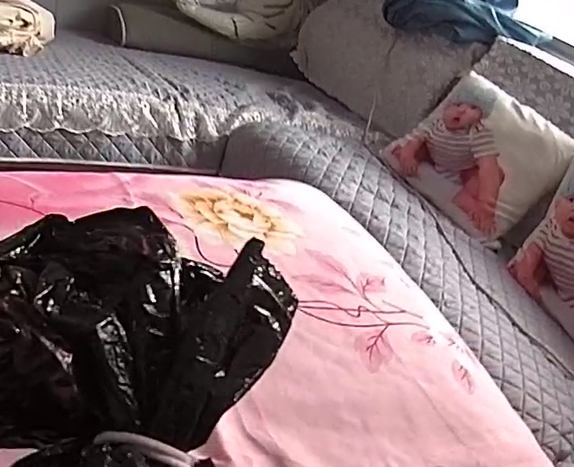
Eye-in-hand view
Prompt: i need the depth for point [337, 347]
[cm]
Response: about 33.7 cm

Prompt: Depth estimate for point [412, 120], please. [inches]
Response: about 61.8 in

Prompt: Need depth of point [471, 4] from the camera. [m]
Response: about 1.532 m

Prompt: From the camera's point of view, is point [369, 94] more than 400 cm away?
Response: no

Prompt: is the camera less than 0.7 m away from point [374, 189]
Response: no

